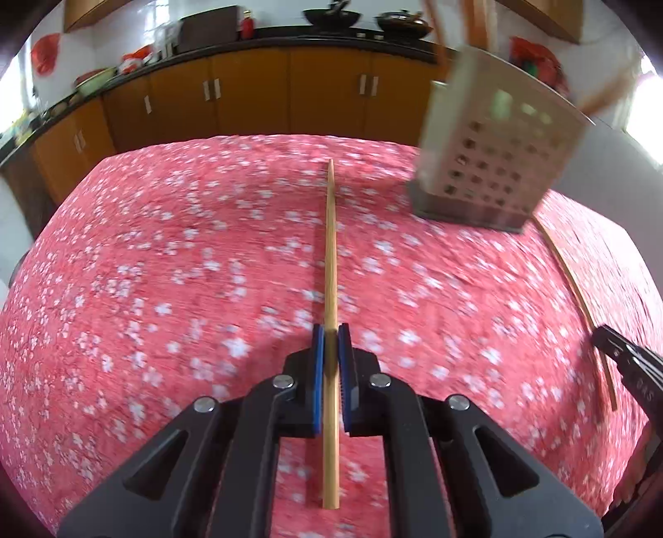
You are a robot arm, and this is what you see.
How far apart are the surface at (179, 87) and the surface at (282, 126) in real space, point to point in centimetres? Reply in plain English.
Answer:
Somewhere around 61.2 cm.
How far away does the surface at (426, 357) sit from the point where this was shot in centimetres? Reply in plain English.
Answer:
The depth is 12.6 cm.
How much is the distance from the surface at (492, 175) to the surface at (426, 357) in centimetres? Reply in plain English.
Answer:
Just about 14.5 cm.
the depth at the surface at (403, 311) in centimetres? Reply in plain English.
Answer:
I'd say 14.3 cm.
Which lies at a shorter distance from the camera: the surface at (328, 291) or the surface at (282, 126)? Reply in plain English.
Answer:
The surface at (328, 291) is nearer.
